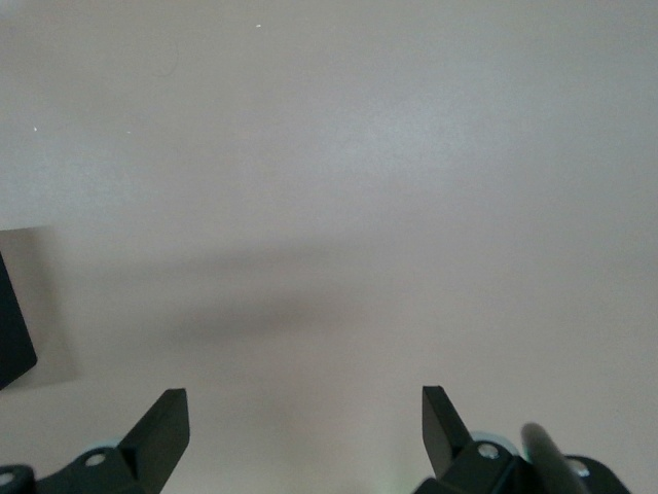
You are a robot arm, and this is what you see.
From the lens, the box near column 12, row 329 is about 58.9 cm away.
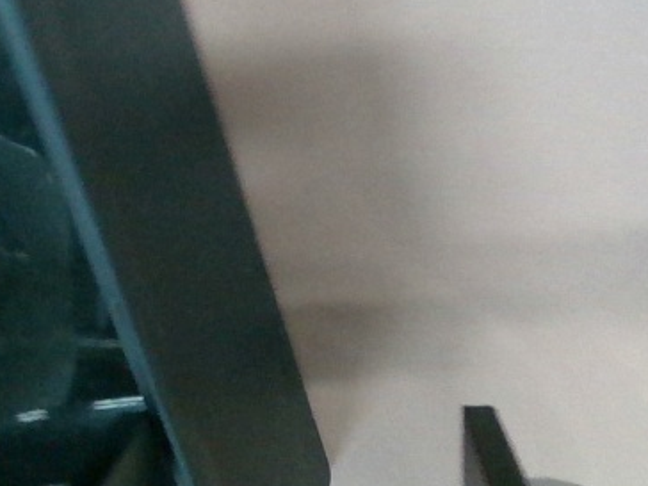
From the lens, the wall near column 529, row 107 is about 20.7 cm away.
